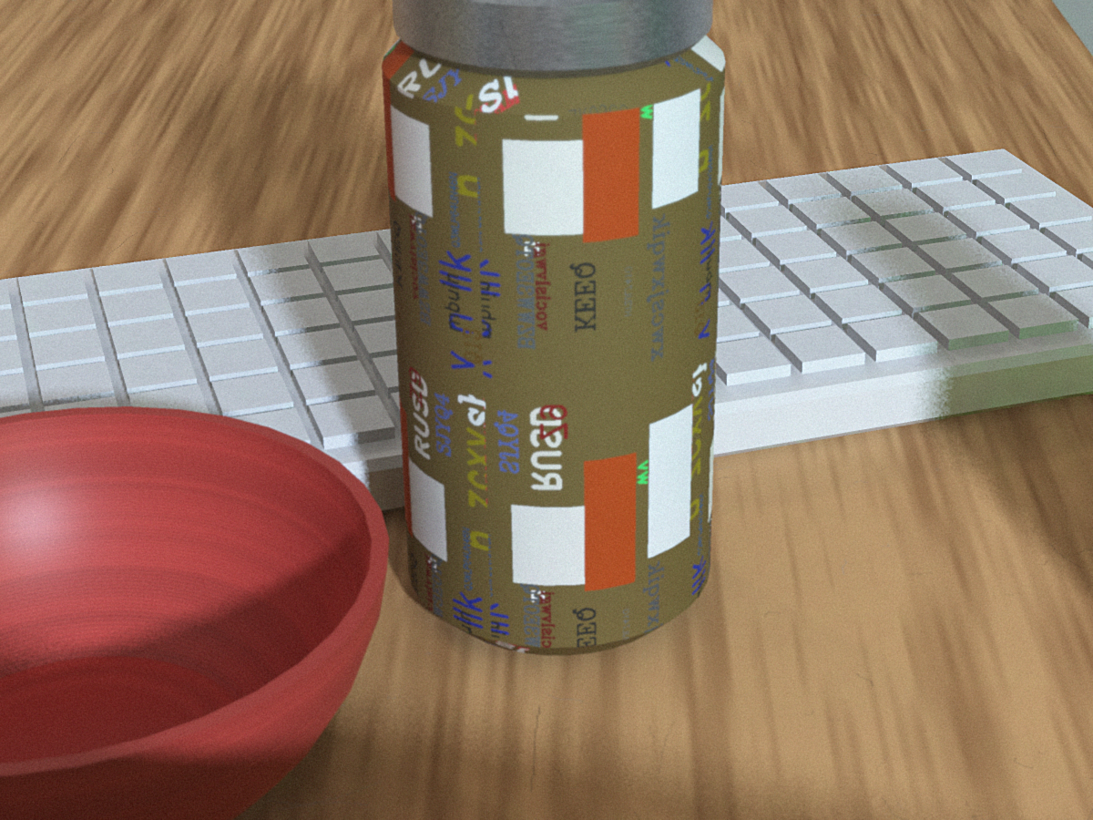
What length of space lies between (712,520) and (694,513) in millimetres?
51

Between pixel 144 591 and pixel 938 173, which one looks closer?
pixel 144 591

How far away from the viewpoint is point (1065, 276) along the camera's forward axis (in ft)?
1.668

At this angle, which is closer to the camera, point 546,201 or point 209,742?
point 209,742

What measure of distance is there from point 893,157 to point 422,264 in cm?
31.0

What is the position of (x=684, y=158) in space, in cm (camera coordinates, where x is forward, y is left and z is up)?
(34.8, -2.4, 4.4)

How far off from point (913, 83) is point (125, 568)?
1.312 ft

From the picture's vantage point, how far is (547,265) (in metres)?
0.347

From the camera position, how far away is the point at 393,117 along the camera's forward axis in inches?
13.94

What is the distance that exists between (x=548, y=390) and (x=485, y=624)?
0.054 meters

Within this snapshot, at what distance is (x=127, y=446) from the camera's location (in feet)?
1.279

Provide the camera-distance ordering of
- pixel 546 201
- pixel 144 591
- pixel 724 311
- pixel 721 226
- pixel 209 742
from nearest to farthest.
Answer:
pixel 209 742
pixel 546 201
pixel 144 591
pixel 724 311
pixel 721 226

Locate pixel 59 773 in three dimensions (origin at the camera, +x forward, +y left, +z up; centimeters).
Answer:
(29.0, 7.1, -5.3)

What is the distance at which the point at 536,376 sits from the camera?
1.171 feet

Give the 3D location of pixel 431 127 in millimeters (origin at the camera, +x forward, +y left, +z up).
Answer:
(344, 20, 49)

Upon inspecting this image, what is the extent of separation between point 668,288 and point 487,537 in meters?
0.059

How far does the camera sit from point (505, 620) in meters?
0.383

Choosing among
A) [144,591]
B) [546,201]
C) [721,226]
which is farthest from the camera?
[721,226]

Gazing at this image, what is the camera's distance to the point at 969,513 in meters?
0.438

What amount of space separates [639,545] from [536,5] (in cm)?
10.6

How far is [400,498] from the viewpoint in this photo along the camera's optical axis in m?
0.439

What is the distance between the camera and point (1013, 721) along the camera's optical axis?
371 mm
